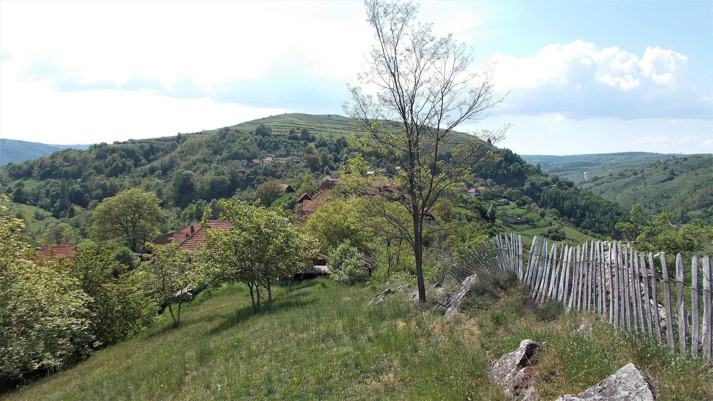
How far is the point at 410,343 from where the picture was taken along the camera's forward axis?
8.58 metres

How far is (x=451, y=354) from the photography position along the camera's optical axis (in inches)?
290

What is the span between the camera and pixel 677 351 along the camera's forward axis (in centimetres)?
549

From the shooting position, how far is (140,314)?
66.5 ft

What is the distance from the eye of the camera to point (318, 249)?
26250mm

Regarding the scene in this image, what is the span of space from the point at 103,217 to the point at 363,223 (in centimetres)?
6040

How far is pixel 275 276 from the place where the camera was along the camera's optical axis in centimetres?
2019

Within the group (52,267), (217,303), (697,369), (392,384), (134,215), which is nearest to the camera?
(697,369)

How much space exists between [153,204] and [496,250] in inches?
2442

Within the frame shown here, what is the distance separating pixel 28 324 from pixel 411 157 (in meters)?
17.8

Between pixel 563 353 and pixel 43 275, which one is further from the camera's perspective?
pixel 43 275

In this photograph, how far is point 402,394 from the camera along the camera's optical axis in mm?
6383

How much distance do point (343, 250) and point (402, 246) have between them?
612cm

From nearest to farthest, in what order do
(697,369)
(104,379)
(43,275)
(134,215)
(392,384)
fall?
(697,369) < (392,384) < (104,379) < (43,275) < (134,215)

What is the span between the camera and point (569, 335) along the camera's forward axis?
6.35 meters

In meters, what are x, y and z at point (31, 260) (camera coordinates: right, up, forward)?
(-18.54, -3.45, 19.91)

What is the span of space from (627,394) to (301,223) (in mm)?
45345

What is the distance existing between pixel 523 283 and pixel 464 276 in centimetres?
367

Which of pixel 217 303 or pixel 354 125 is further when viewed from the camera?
pixel 217 303

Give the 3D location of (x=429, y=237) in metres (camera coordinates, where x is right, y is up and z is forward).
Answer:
(8.52, -4.27, 40.53)

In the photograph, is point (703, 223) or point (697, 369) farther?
point (703, 223)

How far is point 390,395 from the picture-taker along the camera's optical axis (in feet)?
21.3

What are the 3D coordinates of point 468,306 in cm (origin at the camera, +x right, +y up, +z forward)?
(324, -308, 1008)
